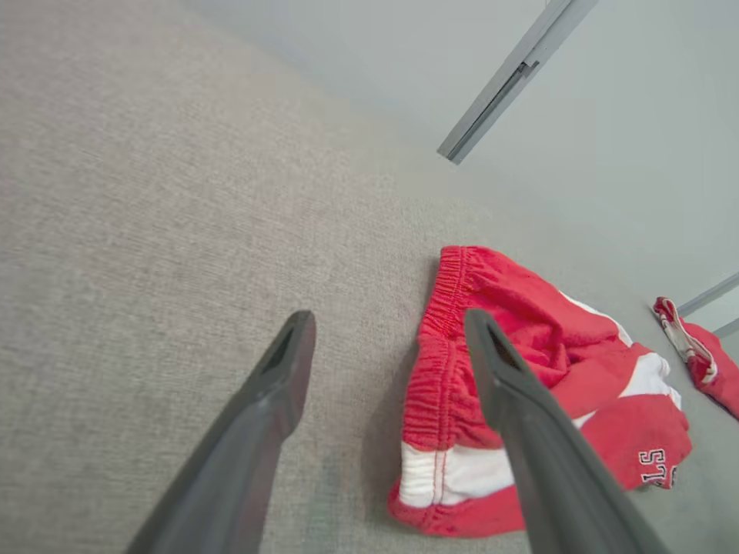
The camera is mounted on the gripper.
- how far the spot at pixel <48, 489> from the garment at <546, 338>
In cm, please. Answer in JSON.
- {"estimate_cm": 23.0}
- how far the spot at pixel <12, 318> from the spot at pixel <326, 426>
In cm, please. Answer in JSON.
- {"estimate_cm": 11.9}
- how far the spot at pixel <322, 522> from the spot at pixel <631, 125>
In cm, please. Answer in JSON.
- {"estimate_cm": 93.3}
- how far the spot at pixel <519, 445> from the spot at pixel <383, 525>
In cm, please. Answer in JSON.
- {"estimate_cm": 11.7}
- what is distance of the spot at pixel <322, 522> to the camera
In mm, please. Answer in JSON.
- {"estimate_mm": 145}
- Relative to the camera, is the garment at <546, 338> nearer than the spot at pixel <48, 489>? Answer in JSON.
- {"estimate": false}
